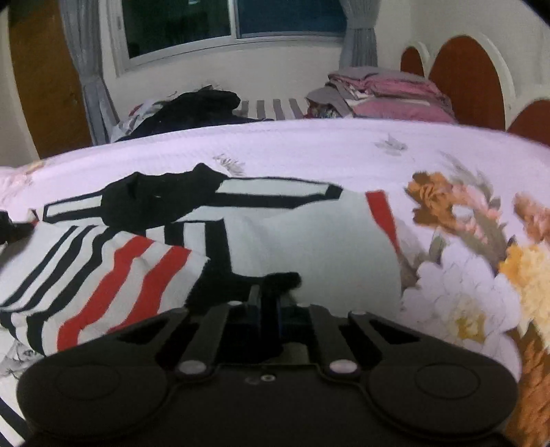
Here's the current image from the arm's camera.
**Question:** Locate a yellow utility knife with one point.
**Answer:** Yellow utility knife not found

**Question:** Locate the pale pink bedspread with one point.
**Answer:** column 309, row 147

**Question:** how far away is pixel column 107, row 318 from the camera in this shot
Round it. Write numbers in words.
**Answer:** Fourteen centimetres

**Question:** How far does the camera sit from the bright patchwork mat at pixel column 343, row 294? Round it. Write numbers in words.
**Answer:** Bright patchwork mat not found

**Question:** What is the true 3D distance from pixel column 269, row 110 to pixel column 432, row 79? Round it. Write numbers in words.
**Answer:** Ninety-seven centimetres

